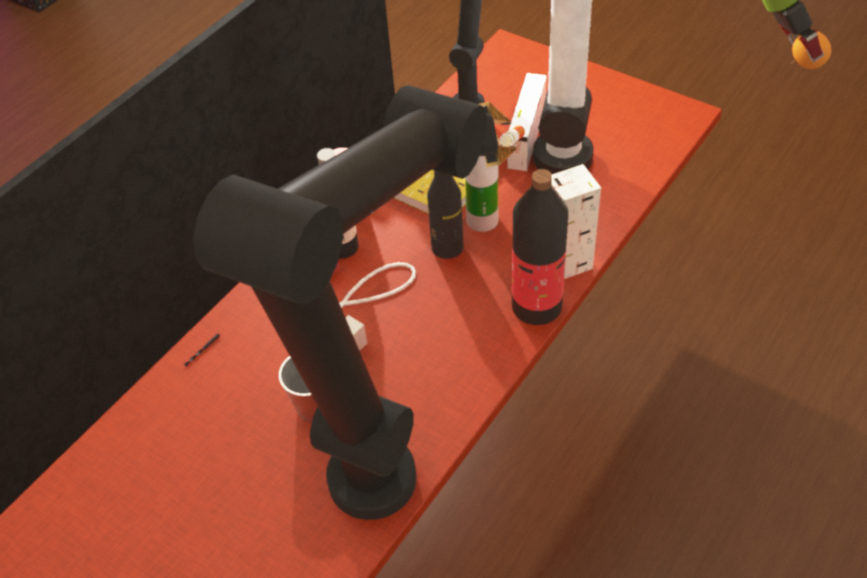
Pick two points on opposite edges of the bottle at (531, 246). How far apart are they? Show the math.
Real size ≈ 8.5 cm
Opposite edges: (512, 245), (566, 248)
Apparent size = √((566 − 512)² + (248 − 245)²) = 54 px
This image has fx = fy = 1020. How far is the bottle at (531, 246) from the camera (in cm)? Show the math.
Depth = focal length × real size ÷ apparent size = 1020 × 8.5 ÷ 54 = 160.6 cm
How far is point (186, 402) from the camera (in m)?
1.691
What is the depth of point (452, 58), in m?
1.998
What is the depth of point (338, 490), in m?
1.531
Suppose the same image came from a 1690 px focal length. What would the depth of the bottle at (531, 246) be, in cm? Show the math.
Depth = focal length × real size ÷ apparent size = 1690 × 8.5 ÷ 54 = 266.0 cm
